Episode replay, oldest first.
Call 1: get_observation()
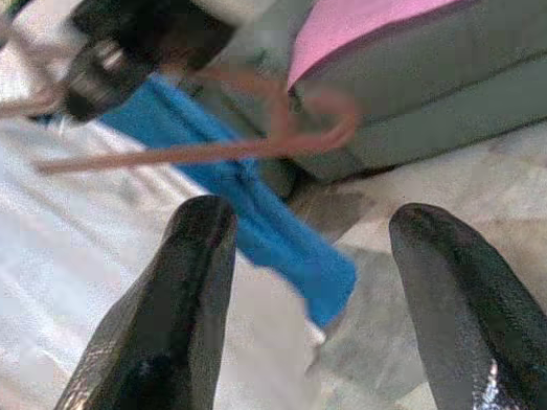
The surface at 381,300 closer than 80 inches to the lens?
yes

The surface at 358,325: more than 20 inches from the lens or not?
yes

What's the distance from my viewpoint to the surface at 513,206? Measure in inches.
35.4

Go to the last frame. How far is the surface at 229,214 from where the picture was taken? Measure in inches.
3.6

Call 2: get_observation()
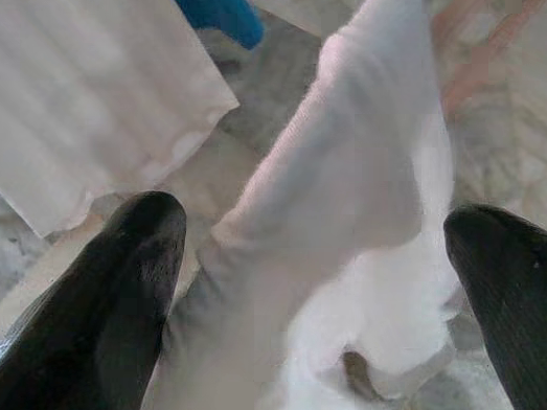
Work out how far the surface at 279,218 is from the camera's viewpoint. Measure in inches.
3.7

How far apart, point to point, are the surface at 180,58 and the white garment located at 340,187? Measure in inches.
28.2

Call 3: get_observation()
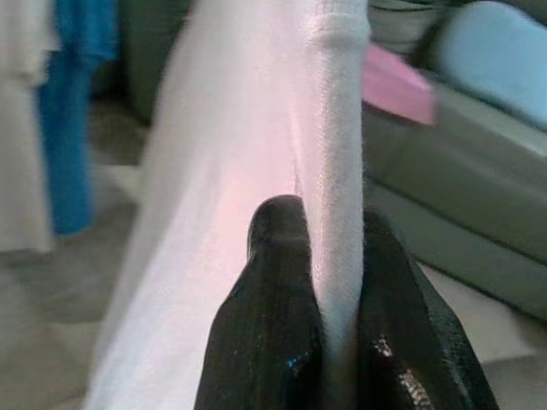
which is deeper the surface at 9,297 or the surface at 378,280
surface at 9,297

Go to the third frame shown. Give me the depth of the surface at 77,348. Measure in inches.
31.8

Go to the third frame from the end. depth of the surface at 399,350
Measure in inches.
33.4

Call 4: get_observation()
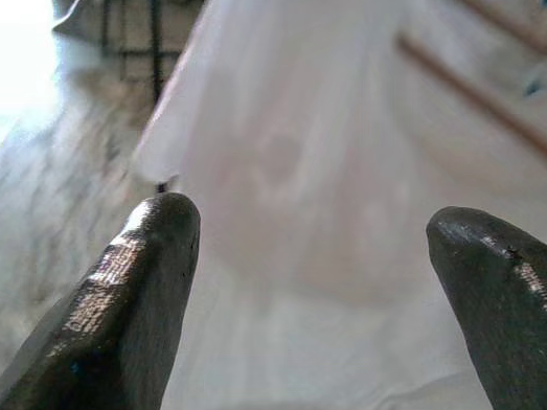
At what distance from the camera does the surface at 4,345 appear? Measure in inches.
28.7

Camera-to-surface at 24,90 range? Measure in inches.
43.0

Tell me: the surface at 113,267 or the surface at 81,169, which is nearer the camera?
surface at 113,267

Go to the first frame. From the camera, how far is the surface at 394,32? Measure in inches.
32.6

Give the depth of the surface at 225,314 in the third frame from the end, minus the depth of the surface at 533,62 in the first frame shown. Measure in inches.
-29.7

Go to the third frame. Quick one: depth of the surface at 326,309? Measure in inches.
2.4

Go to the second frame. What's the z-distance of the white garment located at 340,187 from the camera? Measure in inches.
4.1

